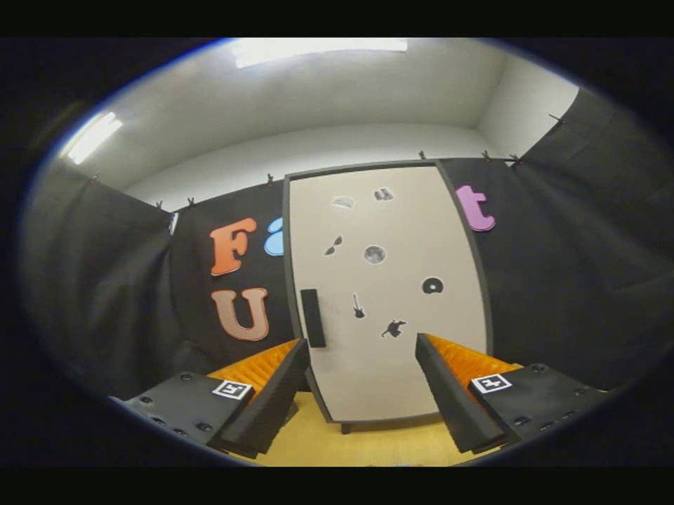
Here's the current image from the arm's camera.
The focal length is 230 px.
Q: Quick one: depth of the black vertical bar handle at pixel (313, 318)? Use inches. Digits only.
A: 16.9
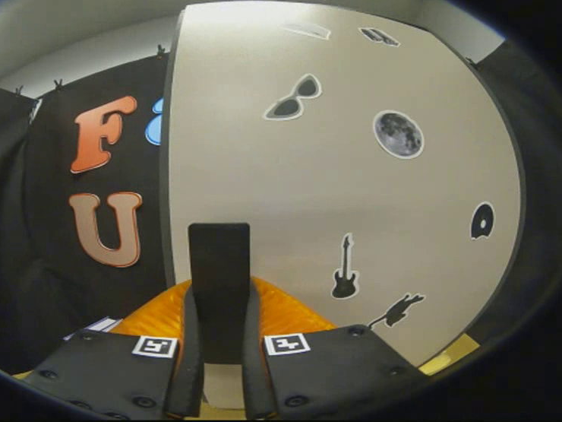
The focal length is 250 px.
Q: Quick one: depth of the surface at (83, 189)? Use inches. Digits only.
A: 24.8
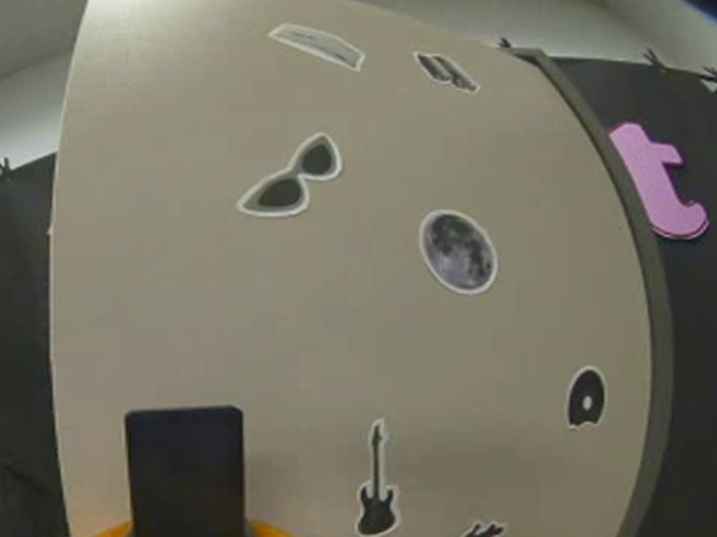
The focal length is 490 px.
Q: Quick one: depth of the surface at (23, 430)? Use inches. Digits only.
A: 35.7
